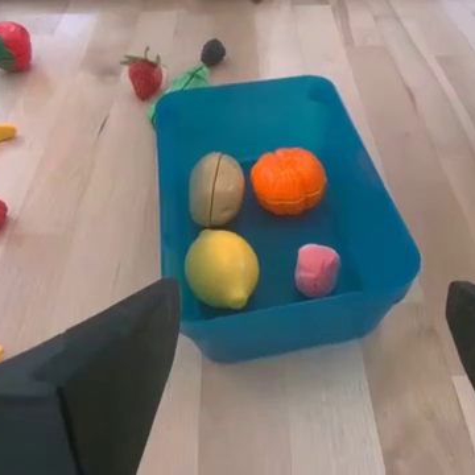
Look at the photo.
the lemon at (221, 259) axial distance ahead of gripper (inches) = 5
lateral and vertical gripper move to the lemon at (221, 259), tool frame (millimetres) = 42 to the left, 42 down
